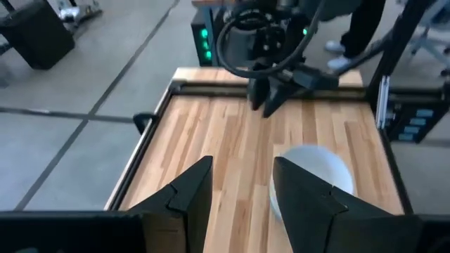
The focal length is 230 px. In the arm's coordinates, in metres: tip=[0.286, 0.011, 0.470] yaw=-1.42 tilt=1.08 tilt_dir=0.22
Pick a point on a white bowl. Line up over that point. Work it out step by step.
White bowl: pixel (313, 157)
Where the gripper would land: below the image
Gap right in the image ≈ 0.133 m
Gap up in the image ≈ 0.214 m
Image right, in the arm's axes = (cos(yaw), sin(yaw)) = (cos(-1.42), sin(-1.42)) = (0.150, -0.989)
Image up, in the arm's axes = (-sin(yaw), cos(yaw)) = (0.989, 0.150)
Move = gap right × image right + gap up × image up = 0.133 × (0.150, -0.989) + 0.214 × (0.989, 0.150) = (0.232, -0.099) m
Target = tip + move = (0.286, 0.011) + (0.232, -0.099) = (0.518, -0.088) m
Length of the move = √(0.232² + (-0.099)²) = 0.252 m
Lined up already (within 0.02 m)? 0.252 ≥ 0.02, so no
